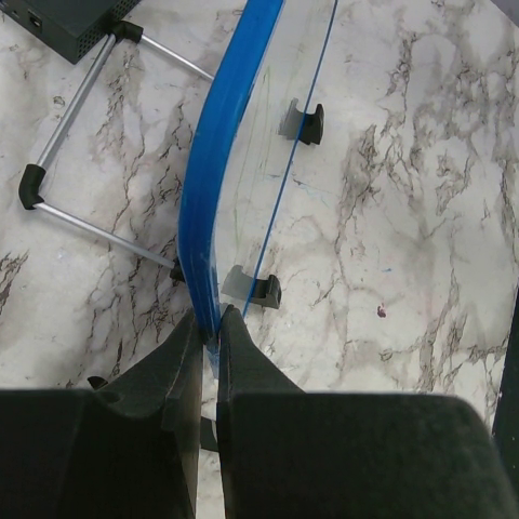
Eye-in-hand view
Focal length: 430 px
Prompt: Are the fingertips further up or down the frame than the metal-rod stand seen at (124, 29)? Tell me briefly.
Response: The fingertips are further down in the frame.

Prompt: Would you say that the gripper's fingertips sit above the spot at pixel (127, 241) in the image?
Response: No.

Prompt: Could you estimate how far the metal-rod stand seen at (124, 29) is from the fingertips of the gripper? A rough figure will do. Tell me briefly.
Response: Distance is 9 inches.

